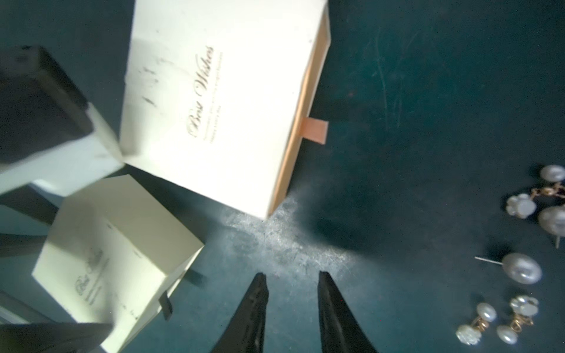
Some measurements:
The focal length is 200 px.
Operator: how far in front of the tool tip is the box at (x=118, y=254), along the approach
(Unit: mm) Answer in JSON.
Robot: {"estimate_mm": 22}
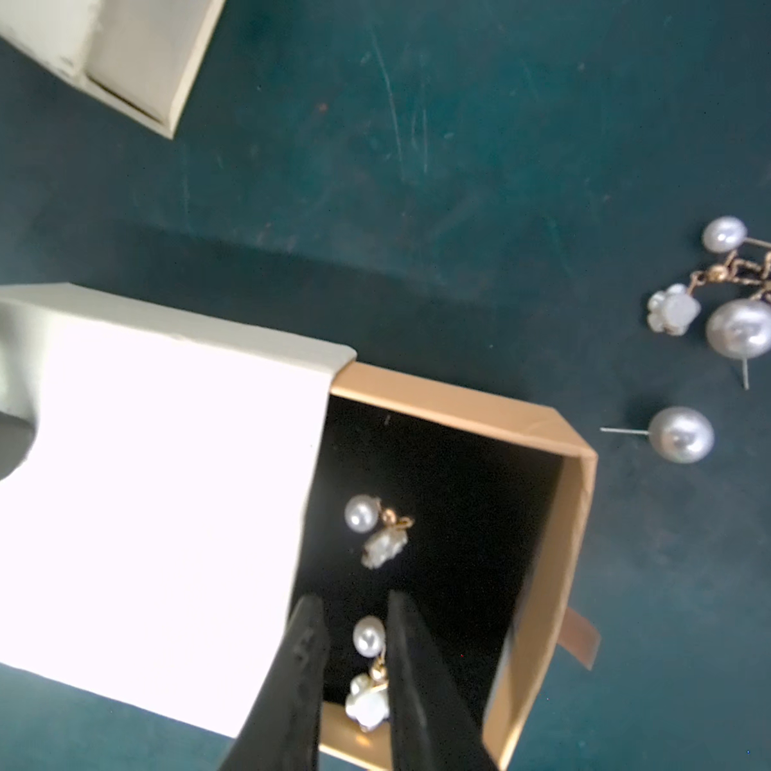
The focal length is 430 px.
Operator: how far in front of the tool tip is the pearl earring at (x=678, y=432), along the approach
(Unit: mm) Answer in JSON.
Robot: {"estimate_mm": 70}
